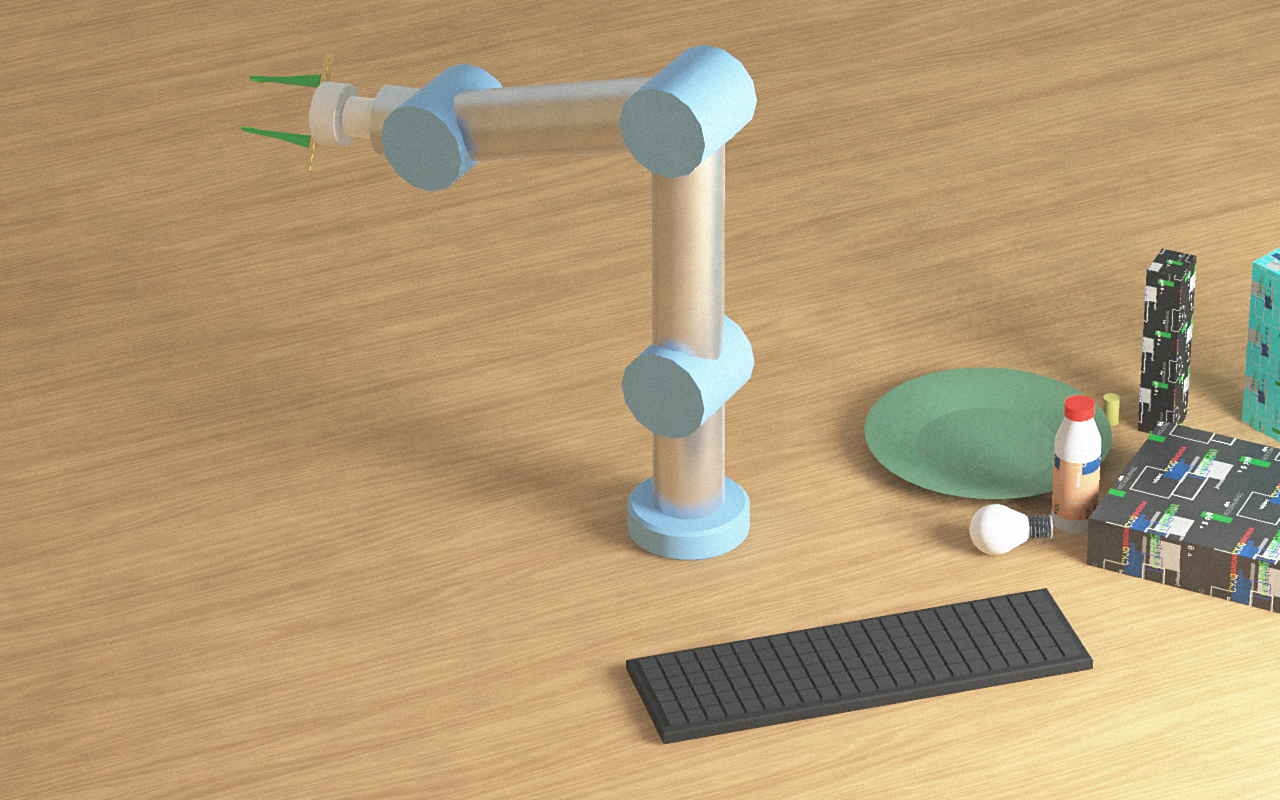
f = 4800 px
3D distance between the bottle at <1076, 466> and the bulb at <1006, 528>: 0.1 m
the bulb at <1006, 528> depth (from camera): 4.8 m
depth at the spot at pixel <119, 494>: 4.9 m
